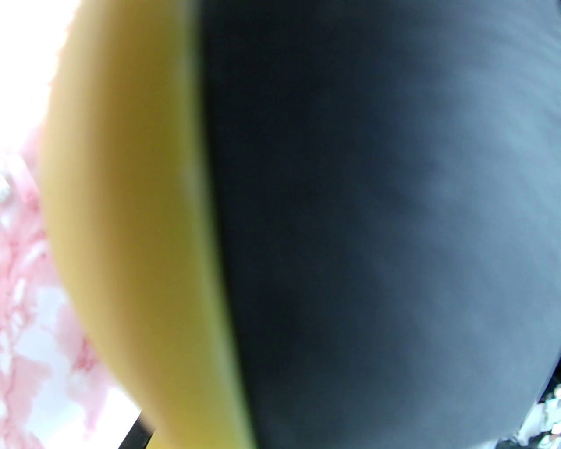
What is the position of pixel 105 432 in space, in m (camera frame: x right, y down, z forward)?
(-0.107, 0.133, 0.127)

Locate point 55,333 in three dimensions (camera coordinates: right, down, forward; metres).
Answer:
(-0.137, 0.068, 0.136)

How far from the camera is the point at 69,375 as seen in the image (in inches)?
5.17

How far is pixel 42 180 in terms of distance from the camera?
0.529 feet

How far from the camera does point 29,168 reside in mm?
157

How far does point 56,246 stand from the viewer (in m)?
0.154

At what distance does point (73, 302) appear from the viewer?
0.150m

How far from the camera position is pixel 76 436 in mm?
114

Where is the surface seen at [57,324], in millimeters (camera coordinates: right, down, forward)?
(-136, 63, 140)

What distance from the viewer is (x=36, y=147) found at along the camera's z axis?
0.164m

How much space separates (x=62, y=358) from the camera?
13.3 centimetres

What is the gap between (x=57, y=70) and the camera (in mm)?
186
